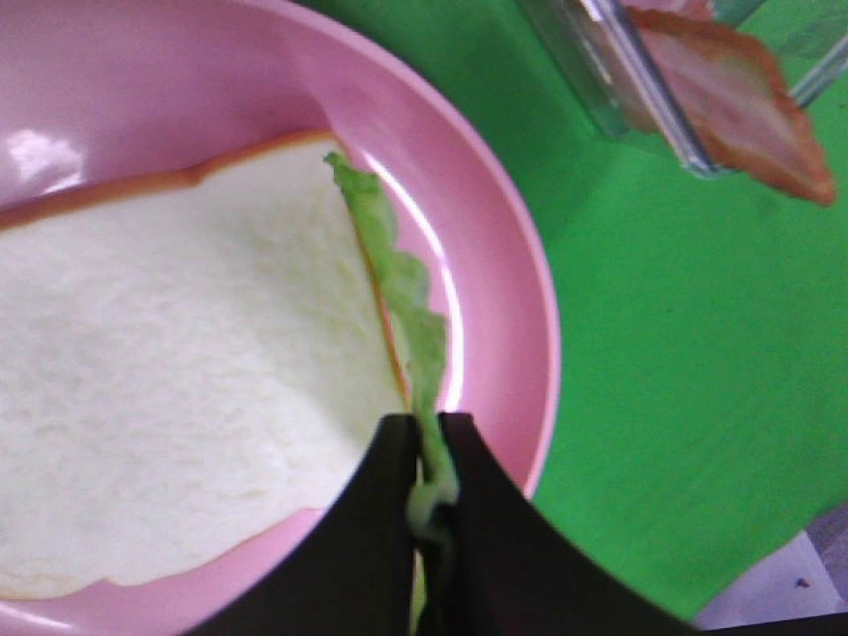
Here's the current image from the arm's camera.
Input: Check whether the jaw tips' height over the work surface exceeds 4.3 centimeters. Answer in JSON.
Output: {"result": true}
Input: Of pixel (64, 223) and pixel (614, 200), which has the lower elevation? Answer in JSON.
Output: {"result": "pixel (614, 200)"}
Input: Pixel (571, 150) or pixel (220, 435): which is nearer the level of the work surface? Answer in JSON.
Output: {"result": "pixel (571, 150)"}
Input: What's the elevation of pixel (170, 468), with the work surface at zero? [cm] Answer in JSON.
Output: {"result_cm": 2.6}
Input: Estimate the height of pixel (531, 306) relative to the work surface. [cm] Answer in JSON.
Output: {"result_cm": 2.7}
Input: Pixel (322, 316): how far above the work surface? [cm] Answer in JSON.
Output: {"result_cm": 2.5}
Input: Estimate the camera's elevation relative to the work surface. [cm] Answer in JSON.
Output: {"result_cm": 18.7}
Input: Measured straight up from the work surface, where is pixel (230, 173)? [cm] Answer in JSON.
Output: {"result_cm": 2.4}
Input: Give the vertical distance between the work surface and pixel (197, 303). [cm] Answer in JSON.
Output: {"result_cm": 2.6}
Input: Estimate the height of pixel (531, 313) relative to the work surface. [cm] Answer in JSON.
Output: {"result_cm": 2.7}
